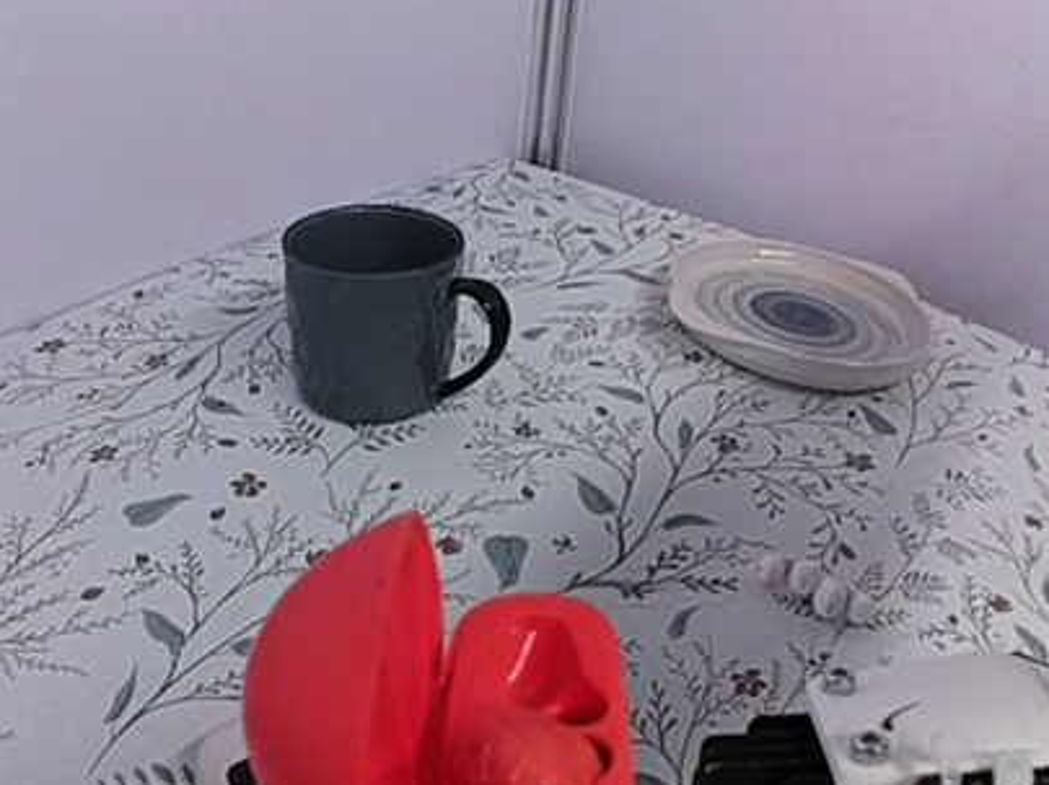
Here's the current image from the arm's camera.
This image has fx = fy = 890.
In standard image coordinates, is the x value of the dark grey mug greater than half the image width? no
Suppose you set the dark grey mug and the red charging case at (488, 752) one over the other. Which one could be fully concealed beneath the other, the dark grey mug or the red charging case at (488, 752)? the red charging case
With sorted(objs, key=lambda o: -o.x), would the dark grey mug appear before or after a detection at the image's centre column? after
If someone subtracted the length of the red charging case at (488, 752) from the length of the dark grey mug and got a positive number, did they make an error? no
